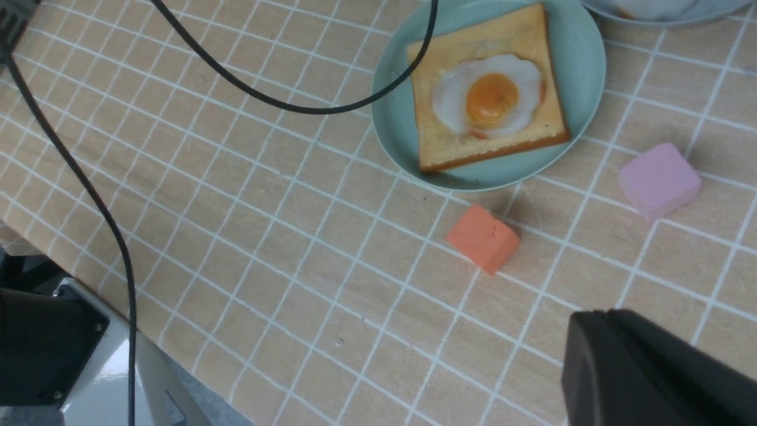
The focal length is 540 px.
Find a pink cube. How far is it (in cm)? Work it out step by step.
Location: (660, 182)
Endpoints: (642, 154), (676, 208)
Apparent size = sqrt((676 - 642)^2 + (208 - 154)^2) = 64 px
Actual size ≈ 4.2 cm
Depth = focal length * actual size / apparent size = 540 * 4.2 / 64 = 35.4 cm
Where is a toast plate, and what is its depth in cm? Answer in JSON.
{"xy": [576, 46], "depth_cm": 41.6}
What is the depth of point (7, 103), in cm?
69.5
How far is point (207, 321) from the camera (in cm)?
48.4
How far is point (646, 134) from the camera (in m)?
0.384
